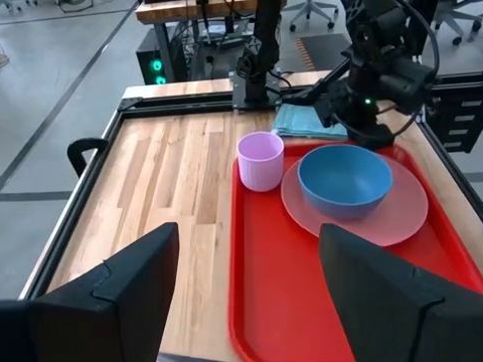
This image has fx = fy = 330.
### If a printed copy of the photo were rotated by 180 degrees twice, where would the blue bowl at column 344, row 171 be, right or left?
right

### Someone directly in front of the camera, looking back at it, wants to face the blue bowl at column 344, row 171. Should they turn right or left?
left

